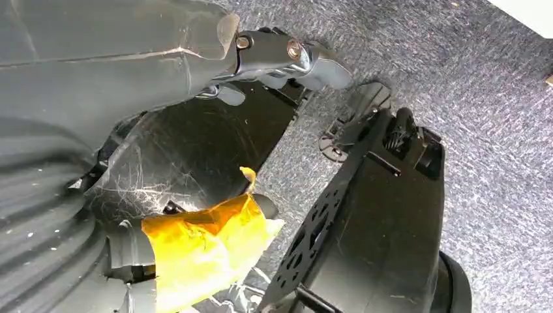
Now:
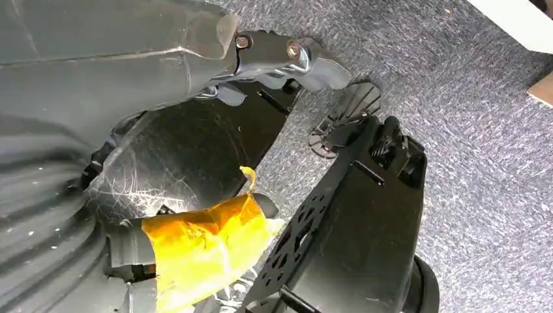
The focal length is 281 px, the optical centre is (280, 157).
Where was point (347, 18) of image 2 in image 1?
[352, 19]
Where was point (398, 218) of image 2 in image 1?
[418, 210]
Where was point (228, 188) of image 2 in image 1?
[237, 182]
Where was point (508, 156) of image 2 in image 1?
[531, 151]
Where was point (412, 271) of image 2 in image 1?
[439, 267]
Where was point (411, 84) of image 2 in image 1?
[422, 81]
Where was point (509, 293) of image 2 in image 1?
[544, 298]
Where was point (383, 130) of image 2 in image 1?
[395, 121]
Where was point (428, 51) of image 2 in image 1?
[437, 47]
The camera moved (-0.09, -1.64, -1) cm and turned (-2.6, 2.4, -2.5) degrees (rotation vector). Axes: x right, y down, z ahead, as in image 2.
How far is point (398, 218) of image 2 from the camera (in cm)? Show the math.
Same point in image 1: (418, 210)
Lens distortion: small
Without the rotation = (418, 210) rotated by (2.6, -2.4, 2.5) degrees = (401, 202)
Parallax in y = 202 - 218 = -16 px
Pixels from centre = 202 - 157 = 45 px
Depth = (focal length * move down - pixels from centre * move ahead) / parallax = (281 * (-1.64) - 45 * (-1)) / (-16) = (-460.84 - (-45)) / (-16) = -415.84 / (-16) = 26.0 cm
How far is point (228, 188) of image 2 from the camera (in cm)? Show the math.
Same point in image 1: (237, 182)
Lens distortion: small
Without the rotation = (237, 182) rotated by (2.6, -2.4, 2.5) degrees = (224, 167)
Parallax in y = 167 - 188 = -21 px
Pixels from centre = 167 - 157 = 10 px
Depth = (focal length * move down - pixels from centre * move ahead) / parallax = (281 * (-1.64) - 10 * (-1)) / (-21) = (-460.84 - (-10)) / (-21) = -450.84 / (-21) = 21.5 cm
